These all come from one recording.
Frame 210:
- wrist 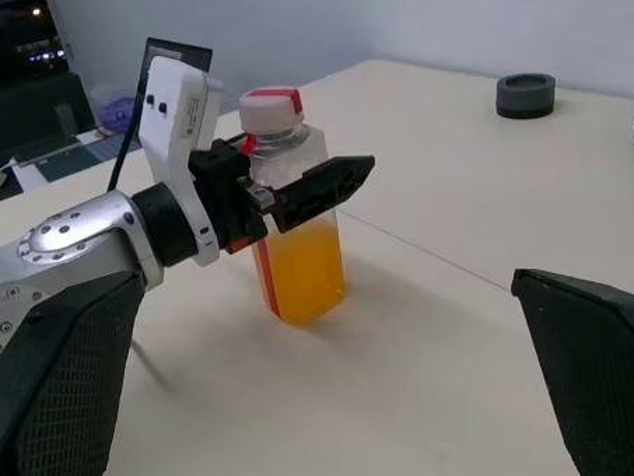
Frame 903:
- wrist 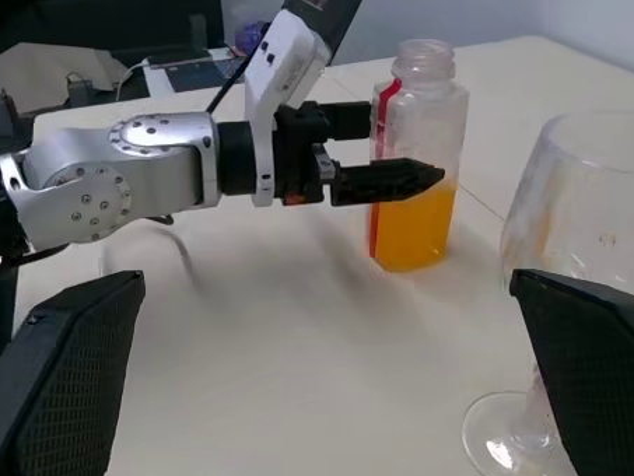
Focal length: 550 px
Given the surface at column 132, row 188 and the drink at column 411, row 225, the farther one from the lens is the drink at column 411, row 225.
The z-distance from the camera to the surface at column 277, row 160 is thirteen inches.
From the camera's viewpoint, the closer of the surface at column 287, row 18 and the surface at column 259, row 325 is the surface at column 287, row 18.
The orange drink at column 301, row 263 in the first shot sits fourteen inches from the camera.
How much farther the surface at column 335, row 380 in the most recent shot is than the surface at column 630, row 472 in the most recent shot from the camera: ten inches.
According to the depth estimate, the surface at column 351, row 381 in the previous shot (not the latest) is thirteen inches from the camera.
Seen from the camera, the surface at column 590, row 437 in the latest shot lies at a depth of three inches.
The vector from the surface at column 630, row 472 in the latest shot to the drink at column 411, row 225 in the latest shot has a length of thirteen inches.
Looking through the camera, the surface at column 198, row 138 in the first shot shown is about ten inches away.
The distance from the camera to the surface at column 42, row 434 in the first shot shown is two inches.
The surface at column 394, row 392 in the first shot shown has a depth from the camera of twelve inches.
